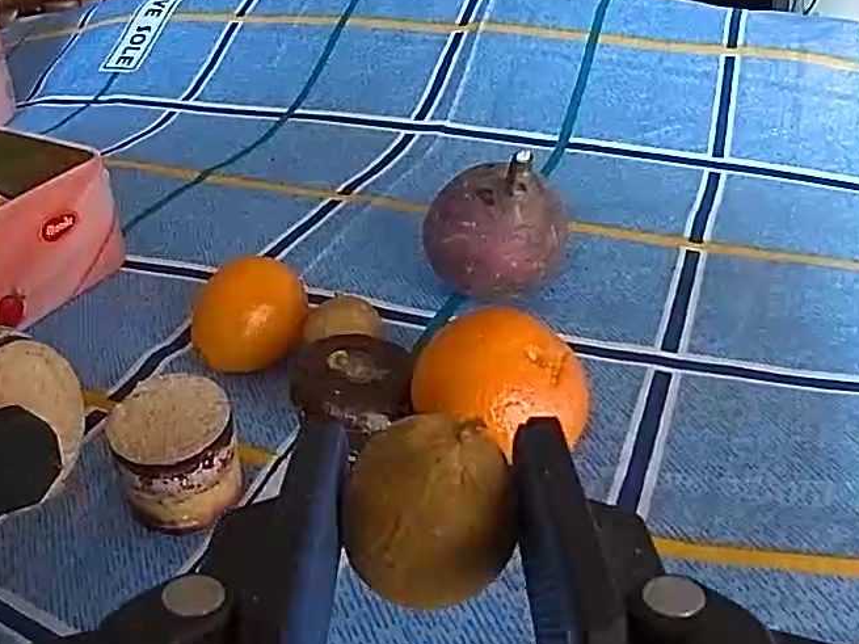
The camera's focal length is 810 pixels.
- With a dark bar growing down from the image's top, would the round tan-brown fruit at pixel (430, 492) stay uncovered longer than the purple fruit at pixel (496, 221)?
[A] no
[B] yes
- [B]
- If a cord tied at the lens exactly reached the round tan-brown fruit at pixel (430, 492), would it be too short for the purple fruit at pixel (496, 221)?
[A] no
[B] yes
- [B]
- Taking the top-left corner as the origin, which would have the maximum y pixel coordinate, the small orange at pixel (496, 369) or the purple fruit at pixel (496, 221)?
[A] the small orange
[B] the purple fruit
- [A]
